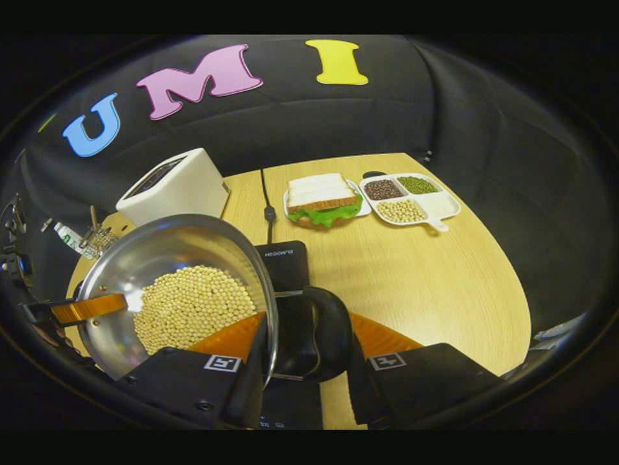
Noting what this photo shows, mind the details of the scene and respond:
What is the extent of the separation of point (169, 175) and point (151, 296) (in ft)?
0.672

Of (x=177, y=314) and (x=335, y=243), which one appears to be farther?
(x=335, y=243)

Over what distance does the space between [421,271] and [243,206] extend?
13.15 inches

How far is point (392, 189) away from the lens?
34.3 centimetres

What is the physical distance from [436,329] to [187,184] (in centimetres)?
42.0

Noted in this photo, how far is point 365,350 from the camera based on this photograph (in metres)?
0.075

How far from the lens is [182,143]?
1.699 feet

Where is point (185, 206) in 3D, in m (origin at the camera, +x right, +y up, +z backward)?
(-0.192, 0.050, -0.255)

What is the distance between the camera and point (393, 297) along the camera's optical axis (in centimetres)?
19.6

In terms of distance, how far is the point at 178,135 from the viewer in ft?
1.578

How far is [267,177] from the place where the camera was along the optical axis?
44.1cm

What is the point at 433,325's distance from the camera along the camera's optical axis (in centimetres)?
16.1

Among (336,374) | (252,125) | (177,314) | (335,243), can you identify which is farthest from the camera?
(252,125)

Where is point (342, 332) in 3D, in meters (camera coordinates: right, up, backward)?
(0.019, -0.063, -0.095)

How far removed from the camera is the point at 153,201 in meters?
0.214

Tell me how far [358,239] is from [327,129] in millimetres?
513

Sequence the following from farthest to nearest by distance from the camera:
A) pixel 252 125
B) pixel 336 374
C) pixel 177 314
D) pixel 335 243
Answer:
pixel 252 125
pixel 335 243
pixel 177 314
pixel 336 374

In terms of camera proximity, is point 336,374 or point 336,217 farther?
point 336,217

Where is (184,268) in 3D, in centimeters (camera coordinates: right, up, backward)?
(-15.7, -4.8, -20.3)

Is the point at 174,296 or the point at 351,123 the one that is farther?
the point at 351,123

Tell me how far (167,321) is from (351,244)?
0.263 m

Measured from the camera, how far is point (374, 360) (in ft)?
0.199

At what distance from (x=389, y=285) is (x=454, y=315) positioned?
10.4 centimetres
